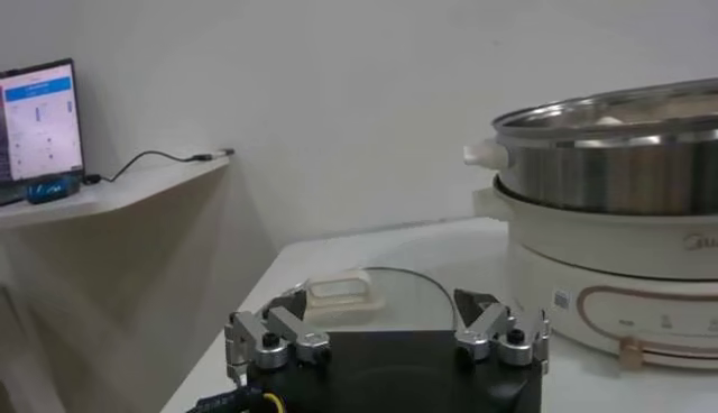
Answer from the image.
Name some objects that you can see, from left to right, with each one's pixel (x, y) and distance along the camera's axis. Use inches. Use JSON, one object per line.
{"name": "blue object", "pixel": [58, 187], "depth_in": 21.4}
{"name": "black cable", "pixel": [91, 179], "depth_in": 27.0}
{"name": "white electric cooker", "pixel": [608, 202], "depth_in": 11.5}
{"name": "stainless steel steamer pot", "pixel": [644, 150], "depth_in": 10.4}

